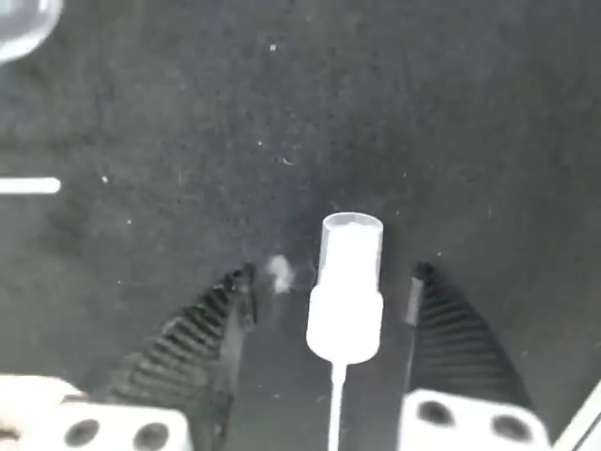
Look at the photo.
in the picture how much farther away the point at (62, 279) is than the point at (579, 76)
1) 6.8 centimeters
2) 1.5 centimeters
3) 3.2 centimeters
3) 3.2 centimeters
in the picture how much farther away the point at (13, 243) is than the point at (52, 66)
2.3 centimeters
Work out how far the point at (507, 250) is from the camera's viewpoint.
1) 21.6 centimeters
2) 13.1 centimeters
2) 13.1 centimeters
what is distance of the point at (303, 137) to the camera
1) 11.8 centimeters
2) 5.7 centimeters
1) 11.8 centimeters
I'd like to know the distance between the point at (570, 187) and the point at (62, 279).
1) 8.3 centimeters
2) 16.0 centimeters
3) 30.6 centimeters
4) 58.6 centimeters
2) 16.0 centimeters
depth of the point at (570, 187)
1) 51.4 centimeters
2) 12.2 centimeters
3) 25.0 centimeters
4) 5.9 centimeters
2) 12.2 centimeters
